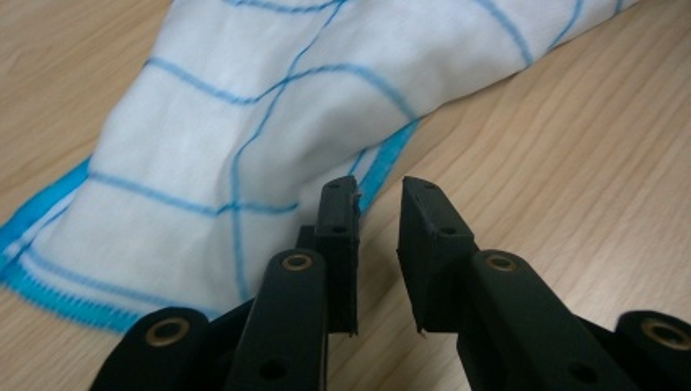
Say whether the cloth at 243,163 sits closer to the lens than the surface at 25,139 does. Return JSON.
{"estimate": true}
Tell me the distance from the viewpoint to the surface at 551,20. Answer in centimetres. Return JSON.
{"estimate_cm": 13.2}
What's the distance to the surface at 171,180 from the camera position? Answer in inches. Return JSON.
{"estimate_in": 5.0}
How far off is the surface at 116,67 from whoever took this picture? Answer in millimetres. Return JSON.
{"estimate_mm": 158}
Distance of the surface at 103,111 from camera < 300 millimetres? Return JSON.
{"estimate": true}
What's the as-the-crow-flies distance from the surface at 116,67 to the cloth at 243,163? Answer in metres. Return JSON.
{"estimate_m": 0.092}
